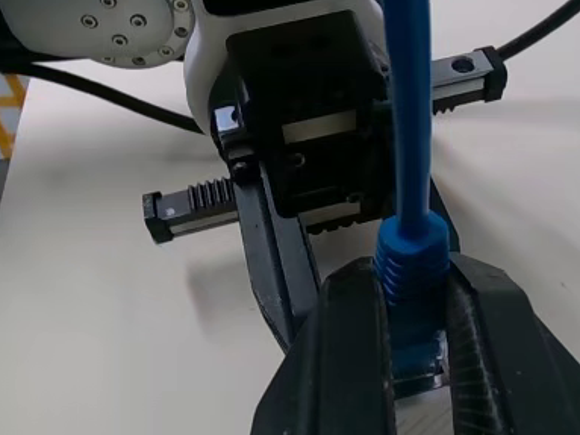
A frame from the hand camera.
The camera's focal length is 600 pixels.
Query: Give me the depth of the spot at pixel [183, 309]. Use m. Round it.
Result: Looks like 0.19 m.
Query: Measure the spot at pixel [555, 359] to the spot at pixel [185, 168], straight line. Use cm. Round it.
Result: 19 cm or so.
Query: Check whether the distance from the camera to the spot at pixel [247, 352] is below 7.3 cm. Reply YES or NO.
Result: NO
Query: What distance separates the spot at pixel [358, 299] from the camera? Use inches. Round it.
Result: It's 3 in away.
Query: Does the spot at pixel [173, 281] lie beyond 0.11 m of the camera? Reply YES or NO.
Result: YES
